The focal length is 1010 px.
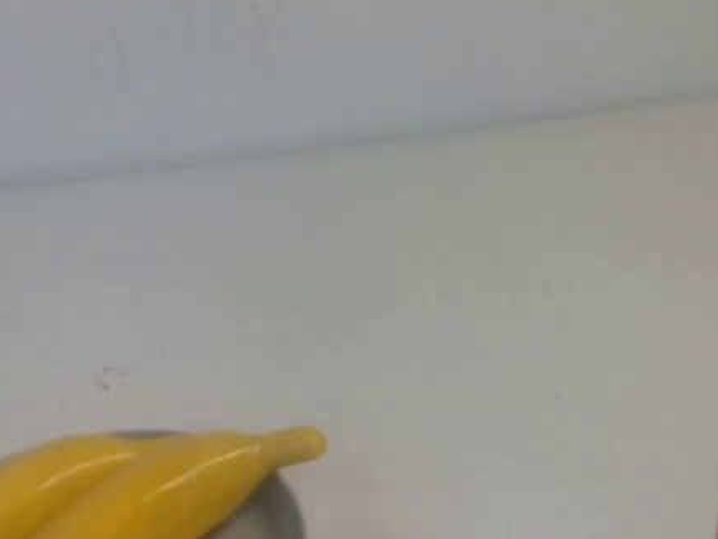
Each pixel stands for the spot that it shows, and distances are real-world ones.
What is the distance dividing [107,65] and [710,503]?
551 mm

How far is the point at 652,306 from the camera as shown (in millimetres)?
513

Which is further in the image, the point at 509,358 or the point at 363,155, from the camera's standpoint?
the point at 363,155

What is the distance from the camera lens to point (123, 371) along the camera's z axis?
0.538 metres

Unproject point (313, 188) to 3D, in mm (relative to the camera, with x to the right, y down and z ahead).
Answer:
(-33, -59, 747)

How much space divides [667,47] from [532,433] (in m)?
0.457

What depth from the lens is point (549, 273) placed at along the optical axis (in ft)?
1.851

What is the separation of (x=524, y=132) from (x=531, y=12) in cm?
8.9

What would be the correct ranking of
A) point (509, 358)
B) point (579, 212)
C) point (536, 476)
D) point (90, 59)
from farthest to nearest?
point (90, 59)
point (579, 212)
point (509, 358)
point (536, 476)

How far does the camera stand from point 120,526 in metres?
0.347

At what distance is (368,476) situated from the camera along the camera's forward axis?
0.421m

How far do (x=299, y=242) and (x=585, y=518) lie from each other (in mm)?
331

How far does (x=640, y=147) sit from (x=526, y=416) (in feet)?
1.137

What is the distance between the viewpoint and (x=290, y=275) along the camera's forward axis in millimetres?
615

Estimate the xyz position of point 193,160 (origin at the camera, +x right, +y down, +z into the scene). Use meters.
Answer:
(-0.129, -0.085, 0.807)

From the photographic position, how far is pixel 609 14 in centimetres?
76.6

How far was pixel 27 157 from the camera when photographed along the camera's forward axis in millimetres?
792

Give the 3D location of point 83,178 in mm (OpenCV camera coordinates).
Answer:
(-217, -71, 825)

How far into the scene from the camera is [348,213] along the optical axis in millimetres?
693

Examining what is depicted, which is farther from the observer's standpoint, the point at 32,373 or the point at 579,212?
the point at 579,212

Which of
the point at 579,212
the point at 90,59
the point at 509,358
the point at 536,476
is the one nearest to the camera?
the point at 536,476

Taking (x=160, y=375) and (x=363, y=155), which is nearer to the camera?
(x=160, y=375)

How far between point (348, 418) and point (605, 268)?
0.187 meters
